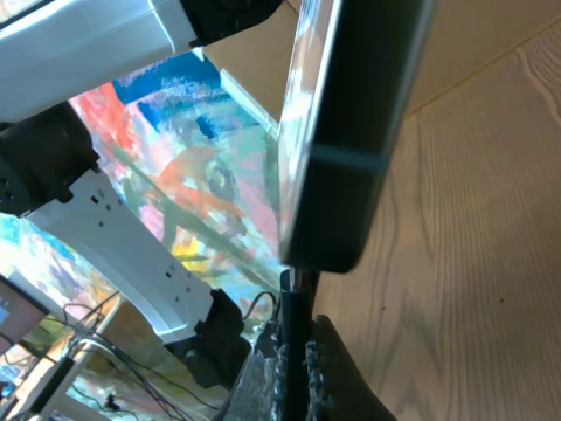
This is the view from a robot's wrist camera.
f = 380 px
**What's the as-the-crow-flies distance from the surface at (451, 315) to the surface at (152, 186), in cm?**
That's roughly 94.1 centimeters.

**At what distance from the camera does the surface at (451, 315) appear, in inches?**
15.2 inches, roughly.

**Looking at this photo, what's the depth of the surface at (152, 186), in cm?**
About 112.5 centimeters.

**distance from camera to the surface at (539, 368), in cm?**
Roughly 29.4 centimeters.

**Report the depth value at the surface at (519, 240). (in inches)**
About 15.2 inches.

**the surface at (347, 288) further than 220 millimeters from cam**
yes

